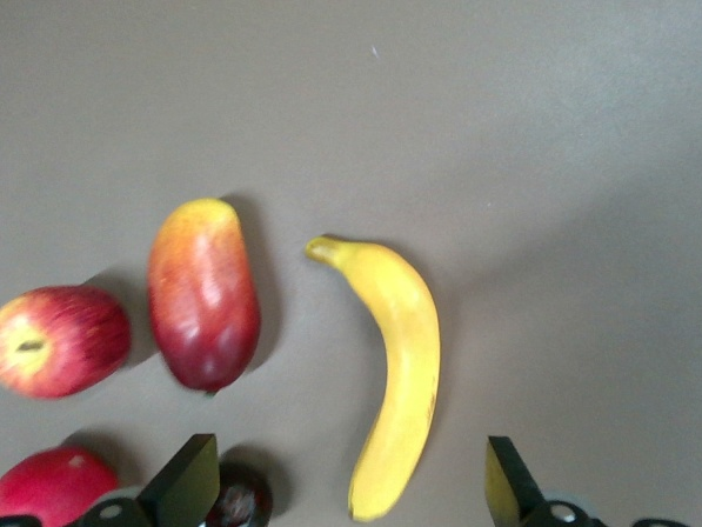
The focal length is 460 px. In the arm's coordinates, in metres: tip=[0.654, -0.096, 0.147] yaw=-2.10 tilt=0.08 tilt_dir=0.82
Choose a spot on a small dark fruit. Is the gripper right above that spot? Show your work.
Small dark fruit: pixel (231, 509)
Where the gripper would land: (383, 361)
Gap right in the image ≈ -0.094 m
Gap up in the image ≈ -0.084 m
Image right, in the arm's axes = (cos(yaw), sin(yaw)) = (cos(-2.10), sin(-2.10)) = (-0.505, -0.863)
Image up, in the arm's axes = (-sin(yaw), cos(yaw)) = (0.863, -0.505)
Move = gap right × image right + gap up × image up = -0.094 × (-0.505, -0.863) + (-0.084) × (0.863, -0.505) = (-0.025, 0.124) m
Target = tip + move = (0.654, -0.096) + (-0.025, 0.124) = (0.629, 0.028) m
Length of the move = √((-0.025)² + 0.124²) = 0.126 m
Lined up (within 0.02 m)? 0.126 ≥ 0.02, so no
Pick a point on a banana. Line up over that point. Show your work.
Banana: pixel (400, 353)
Where the gripper would land: (383, 361)
Gap right in the image ≈ 0.013 m
Gap up in the image ≈ 0.013 m
Image right, in the arm's axes = (cos(yaw), sin(yaw)) = (cos(-2.10), sin(-2.10)) = (-0.505, -0.863)
Image up, in the arm's axes = (-sin(yaw), cos(yaw)) = (0.863, -0.505)
Move = gap right × image right + gap up × image up = 0.013 × (-0.505, -0.863) + 0.013 × (0.863, -0.505) = (0.005, -0.018) m
Target = tip + move = (0.654, -0.096) + (0.005, -0.018) = (0.659, -0.114) m
Length of the move = √(0.005² + (-0.018)²) = 0.019 m
Lined up before moving (within 0.02 m)? 0.019 < 0.02, so yes
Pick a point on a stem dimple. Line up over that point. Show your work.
Stem dimple: pixel (31, 346)
Where the gripper would land: (383, 361)
Gap right in the image ≈ -0.202 m
Gap up in the image ≈ 0.024 m
Image right, in the arm's axes = (cos(yaw), sin(yaw)) = (cos(-2.10), sin(-2.10)) = (-0.505, -0.863)
Image up, in the arm's axes = (-sin(yaw), cos(yaw)) = (0.863, -0.505)
Move = gap right × image right + gap up × image up = -0.202 × (-0.505, -0.863) + 0.024 × (0.863, -0.505) = (0.123, 0.162) m
Target = tip + move = (0.654, -0.096) + (0.123, 0.162) = (0.777, 0.066) m
Length of the move = √(0.123² + 0.162²) = 0.203 m
Lined up before moving (within 0.02 m)? 0.203 ≥ 0.02, so no
